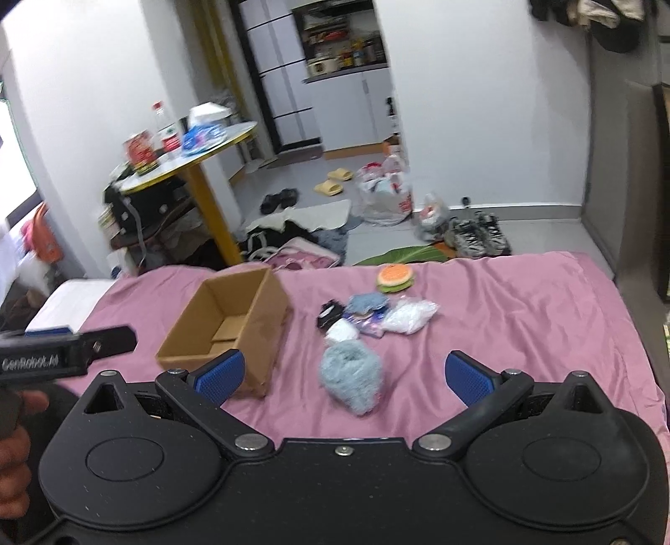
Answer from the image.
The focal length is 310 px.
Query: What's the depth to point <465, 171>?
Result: 129.5 centimetres.
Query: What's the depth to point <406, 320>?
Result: 44.2 centimetres.
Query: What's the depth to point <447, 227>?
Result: 132.0 centimetres.
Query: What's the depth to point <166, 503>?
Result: 3.5 centimetres.
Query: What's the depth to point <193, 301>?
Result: 50.6 centimetres.
